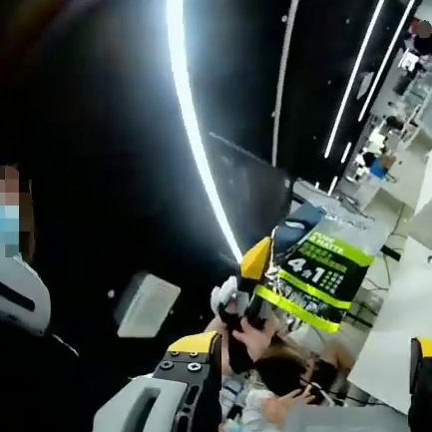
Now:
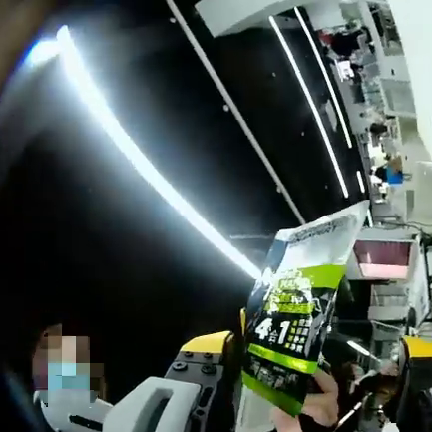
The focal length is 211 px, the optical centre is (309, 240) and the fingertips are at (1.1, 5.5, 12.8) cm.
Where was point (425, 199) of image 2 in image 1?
[419, 224]
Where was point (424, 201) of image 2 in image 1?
[419, 224]
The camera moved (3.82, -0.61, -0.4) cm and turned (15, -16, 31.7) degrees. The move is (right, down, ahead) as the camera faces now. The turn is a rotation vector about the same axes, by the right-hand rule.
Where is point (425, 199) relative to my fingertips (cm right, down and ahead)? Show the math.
Same point in image 1: (419, 224)
Lens distortion: large, but it has little effect on this depth
With the camera's turn undone = (419, 224) rotated by (-15, 16, -31.7) degrees = (486, 196)
Shift in x = 486 - 425 = 61 px
Pixels from centre = 486 - 309 = 177 px
Depth = (focal length × move right - pixels from centre × move ahead) / shift = (211 × 3.82 - 177 × (-0.4)) / 61 = (806.02 - (-70.8)) / 61 = 876.82 / 61 = 14.4 cm
Right of the camera ≈ 9.1 cm
Down from the camera ≈ -3.2 cm
Offset = (right, down, depth) - fingertips = (9.1, -3.2, 14.4) - (1.1, 5.5, 12.8) = (8.0, -8.7, 1.6) cm
If I closed now, would that point be between the fingertips? no
